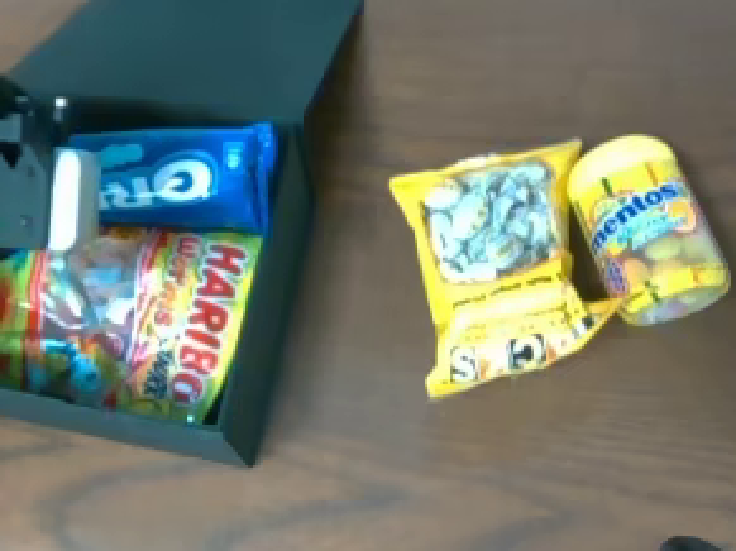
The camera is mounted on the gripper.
So how far away from us is the spot at pixel (x=504, y=127) in this picture? No need to be exact. The camera is 0.54 meters from the spot at pixel (x=504, y=127).
Q: distance between the spot at pixel (x=183, y=319) and the spot at pixel (x=110, y=178)? No need to be exact. roughly 0.09 meters
Please estimate how far the spot at pixel (x=284, y=185) lies from the spot at pixel (x=484, y=259). No need to be exact. Roughly 0.12 meters in a straight line.
What is the distance between the spot at pixel (x=266, y=256) and the spot at pixel (x=340, y=302), measured point to point? No need to be exact. ~0.08 meters
Estimate depth: the spot at pixel (x=284, y=185). No need to be exact. I'd estimate 0.45 meters.
distance camera the spot at pixel (x=183, y=319)
No need to be exact. Roughly 0.47 meters.
What distance is the spot at pixel (x=340, y=302) from the camera at? No need to be exact. 0.50 meters from the camera.
